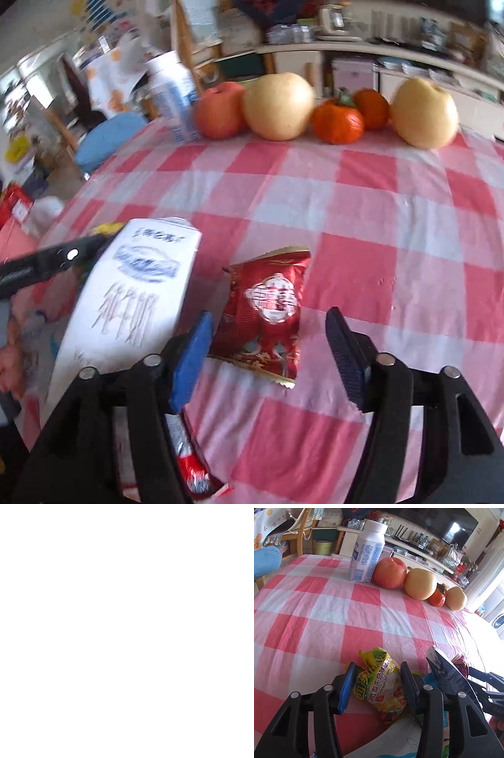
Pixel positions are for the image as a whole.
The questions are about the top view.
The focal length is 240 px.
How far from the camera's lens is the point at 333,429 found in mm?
93

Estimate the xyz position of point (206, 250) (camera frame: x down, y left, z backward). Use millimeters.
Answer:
(-1, 35, -181)

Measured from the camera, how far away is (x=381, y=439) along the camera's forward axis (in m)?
0.036

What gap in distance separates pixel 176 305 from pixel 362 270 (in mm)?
114

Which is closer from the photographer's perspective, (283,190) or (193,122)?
(283,190)

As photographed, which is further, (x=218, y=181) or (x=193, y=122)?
(x=193, y=122)

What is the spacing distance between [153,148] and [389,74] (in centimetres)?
114.8

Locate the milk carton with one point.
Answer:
(133, 294)

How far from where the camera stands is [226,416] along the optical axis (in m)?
0.110

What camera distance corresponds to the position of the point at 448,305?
10.9 cm

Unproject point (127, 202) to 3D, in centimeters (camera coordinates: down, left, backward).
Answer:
(-6.0, 15.1, -25.6)

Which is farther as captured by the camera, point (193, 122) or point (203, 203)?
point (193, 122)

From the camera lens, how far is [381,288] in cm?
13.0

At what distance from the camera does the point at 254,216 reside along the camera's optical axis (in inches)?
7.44

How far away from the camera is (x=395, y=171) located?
0.182 m

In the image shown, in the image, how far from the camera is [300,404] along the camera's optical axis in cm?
10.6

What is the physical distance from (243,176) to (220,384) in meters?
0.181

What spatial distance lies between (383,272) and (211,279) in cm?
11.6
